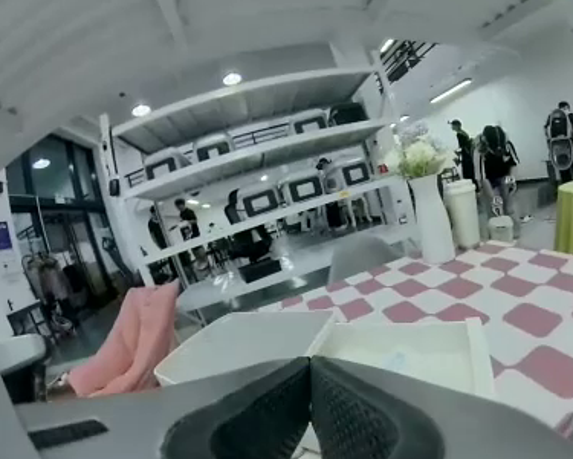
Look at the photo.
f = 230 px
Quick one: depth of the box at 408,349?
0.27 m
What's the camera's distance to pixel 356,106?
1.72 m
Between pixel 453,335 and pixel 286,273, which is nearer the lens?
pixel 453,335
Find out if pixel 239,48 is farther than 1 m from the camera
yep
